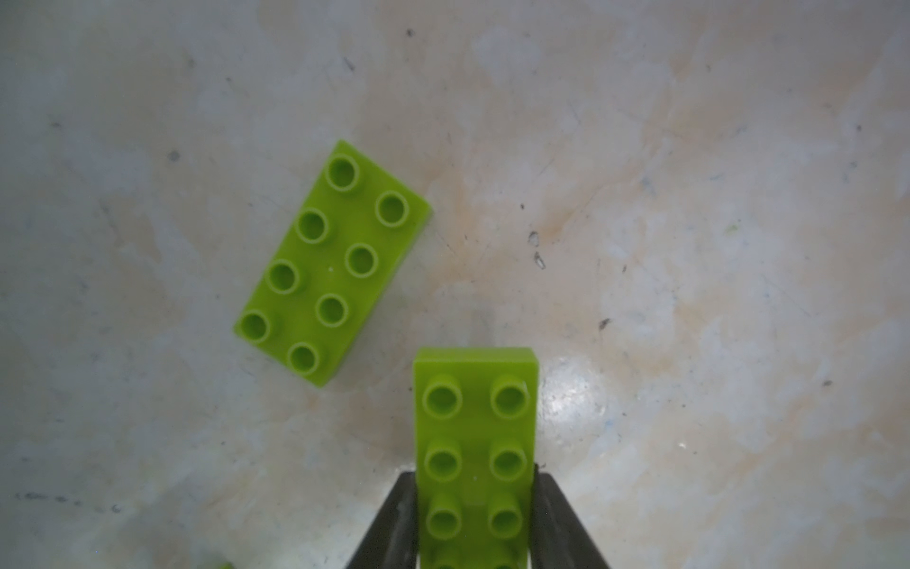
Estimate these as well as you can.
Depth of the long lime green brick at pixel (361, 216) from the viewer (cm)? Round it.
9
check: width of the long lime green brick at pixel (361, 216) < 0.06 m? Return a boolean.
true
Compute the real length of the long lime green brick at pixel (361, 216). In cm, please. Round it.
6
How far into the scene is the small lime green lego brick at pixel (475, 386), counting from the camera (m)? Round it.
0.07
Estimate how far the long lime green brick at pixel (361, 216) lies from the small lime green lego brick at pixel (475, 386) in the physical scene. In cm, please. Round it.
5
